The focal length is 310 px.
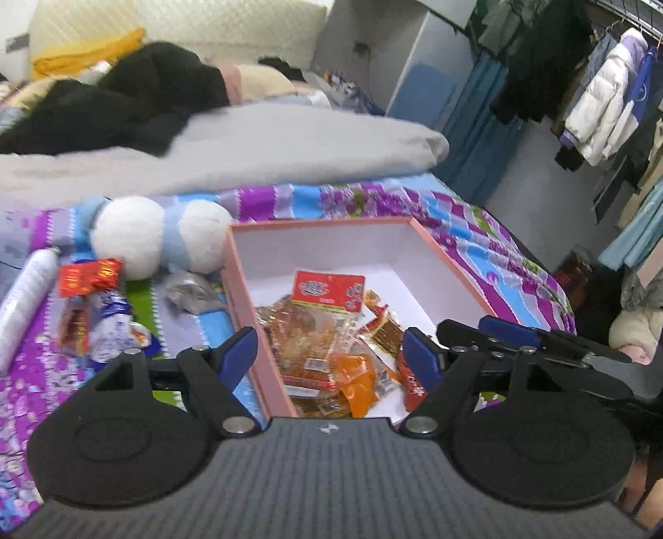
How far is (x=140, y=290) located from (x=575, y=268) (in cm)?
200.3

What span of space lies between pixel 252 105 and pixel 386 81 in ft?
4.41

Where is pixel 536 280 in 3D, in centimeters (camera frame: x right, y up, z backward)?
(57.6, -5.6, -73.2)

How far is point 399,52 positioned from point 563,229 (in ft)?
5.62

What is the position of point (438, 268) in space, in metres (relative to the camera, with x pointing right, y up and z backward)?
(0.186, -0.014, -0.519)

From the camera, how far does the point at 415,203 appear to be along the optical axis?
2.521 feet

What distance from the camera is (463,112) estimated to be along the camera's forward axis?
2173 millimetres

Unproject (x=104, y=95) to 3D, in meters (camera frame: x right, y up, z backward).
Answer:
(-0.531, 0.387, -0.502)

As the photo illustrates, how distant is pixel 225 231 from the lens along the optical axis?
42.8 centimetres

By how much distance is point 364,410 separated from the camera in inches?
13.96

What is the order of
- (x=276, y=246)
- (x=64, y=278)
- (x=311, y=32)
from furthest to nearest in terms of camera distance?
1. (x=311, y=32)
2. (x=276, y=246)
3. (x=64, y=278)

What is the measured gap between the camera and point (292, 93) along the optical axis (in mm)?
1096

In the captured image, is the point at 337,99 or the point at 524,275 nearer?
the point at 524,275

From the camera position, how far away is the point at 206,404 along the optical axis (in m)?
0.07

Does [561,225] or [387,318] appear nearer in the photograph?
[387,318]

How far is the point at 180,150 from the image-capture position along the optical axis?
622 mm

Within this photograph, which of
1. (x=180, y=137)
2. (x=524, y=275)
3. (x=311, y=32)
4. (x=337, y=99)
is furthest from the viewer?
(x=311, y=32)

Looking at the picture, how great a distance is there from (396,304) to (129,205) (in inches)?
18.83

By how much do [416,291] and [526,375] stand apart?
0.51 metres

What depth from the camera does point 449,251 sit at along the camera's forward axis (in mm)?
723

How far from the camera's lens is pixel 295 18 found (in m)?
1.47

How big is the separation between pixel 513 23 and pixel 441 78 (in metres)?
0.59

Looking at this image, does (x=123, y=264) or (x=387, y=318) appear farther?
(x=387, y=318)
